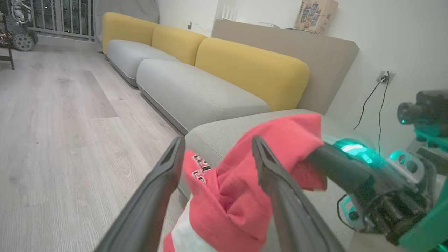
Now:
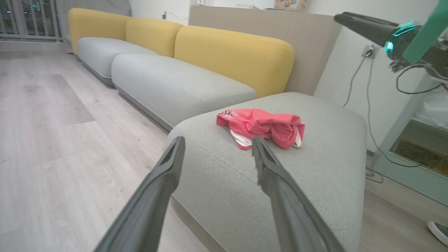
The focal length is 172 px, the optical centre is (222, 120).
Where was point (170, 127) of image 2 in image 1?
[185, 130]
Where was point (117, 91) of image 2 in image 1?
[139, 91]
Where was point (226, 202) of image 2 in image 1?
hidden
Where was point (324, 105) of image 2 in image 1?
[334, 125]
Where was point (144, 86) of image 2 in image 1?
[165, 90]
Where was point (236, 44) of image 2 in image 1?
[254, 59]
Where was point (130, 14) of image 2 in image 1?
[158, 22]
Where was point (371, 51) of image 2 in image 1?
[386, 77]
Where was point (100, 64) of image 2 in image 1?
[127, 65]
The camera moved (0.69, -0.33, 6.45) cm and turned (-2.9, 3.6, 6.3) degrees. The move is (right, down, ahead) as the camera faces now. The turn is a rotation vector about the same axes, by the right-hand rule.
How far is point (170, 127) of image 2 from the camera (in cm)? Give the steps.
In image 1: (185, 130)
Lens distortion: small
With the camera's turn undone = (185, 130) rotated by (2.9, -3.6, -6.3) degrees = (175, 126)
Shift in x = 175 - 170 = 5 px, too small to triangulate
Estimated depth ≈ 98.9 cm
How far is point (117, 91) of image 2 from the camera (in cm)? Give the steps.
In image 1: (139, 91)
Lens distortion: small
With the camera's turn undone = (139, 91) rotated by (2.9, -3.6, -6.3) degrees = (121, 91)
Shift in x = 121 - 117 = 4 px, too small to triangulate
Estimated depth ≈ 154.5 cm
